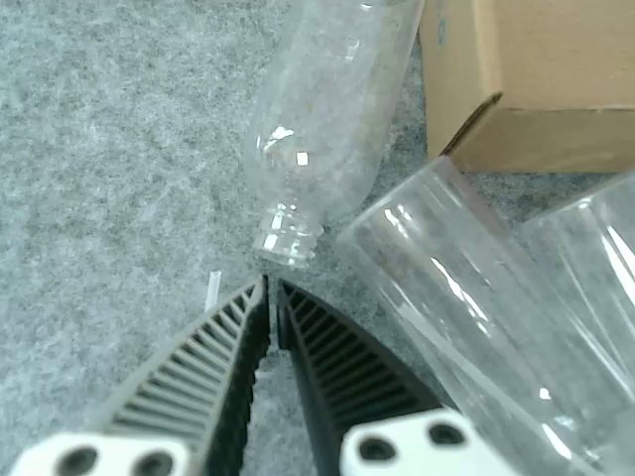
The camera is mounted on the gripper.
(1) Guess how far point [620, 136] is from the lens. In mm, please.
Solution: Looks like 137 mm.
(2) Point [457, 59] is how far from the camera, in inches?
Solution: About 5.3 in from the camera.
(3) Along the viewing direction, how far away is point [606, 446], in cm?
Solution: Looks like 13.4 cm.
